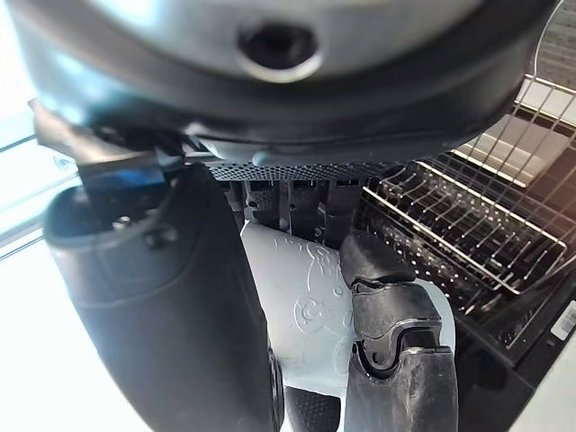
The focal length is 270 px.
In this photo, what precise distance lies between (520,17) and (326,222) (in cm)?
9.1

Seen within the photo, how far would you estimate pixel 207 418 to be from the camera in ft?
0.246

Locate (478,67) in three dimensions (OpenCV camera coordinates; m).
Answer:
(0.032, -0.027, 0.045)

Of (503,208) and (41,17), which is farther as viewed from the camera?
(503,208)

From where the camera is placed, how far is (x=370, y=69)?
4.4 cm

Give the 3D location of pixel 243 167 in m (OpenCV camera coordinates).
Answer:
(-0.014, -0.018, 0.086)

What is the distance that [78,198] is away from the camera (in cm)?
5.0

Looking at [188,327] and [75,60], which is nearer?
[75,60]

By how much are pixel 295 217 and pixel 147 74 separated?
0.301 feet

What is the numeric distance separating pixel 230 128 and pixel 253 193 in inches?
2.84

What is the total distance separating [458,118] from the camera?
0.173 feet

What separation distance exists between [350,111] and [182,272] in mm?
45

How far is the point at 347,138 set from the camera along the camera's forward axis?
0.176 ft

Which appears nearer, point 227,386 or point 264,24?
point 264,24

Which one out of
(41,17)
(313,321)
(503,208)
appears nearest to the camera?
(41,17)

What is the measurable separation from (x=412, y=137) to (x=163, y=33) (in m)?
0.047

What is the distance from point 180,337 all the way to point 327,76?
61 mm

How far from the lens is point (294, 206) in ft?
0.406

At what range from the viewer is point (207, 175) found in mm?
62

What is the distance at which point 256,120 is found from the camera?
48mm

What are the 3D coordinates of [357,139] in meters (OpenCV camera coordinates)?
(0.014, -0.017, 0.054)

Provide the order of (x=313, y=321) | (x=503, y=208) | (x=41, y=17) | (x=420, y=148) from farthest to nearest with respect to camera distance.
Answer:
(x=503, y=208)
(x=313, y=321)
(x=420, y=148)
(x=41, y=17)

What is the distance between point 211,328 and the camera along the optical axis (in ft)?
0.216
